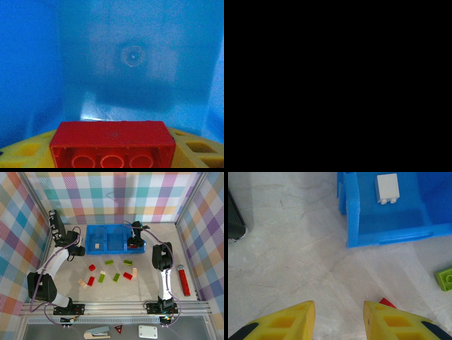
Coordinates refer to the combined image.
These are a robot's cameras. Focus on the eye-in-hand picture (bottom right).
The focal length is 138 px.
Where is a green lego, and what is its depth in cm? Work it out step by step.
Pixel: (446, 278)
Edge pixels: (443, 270), (443, 291)
Size in the image = 291 - 270 = 21 px
Actual size ~ 3.4 cm
Depth = focal length * actual size / size in the image = 138 * 3.4 / 21 = 22.3 cm
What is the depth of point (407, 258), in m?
0.231
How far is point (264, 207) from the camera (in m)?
0.228
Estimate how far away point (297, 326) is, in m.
0.060
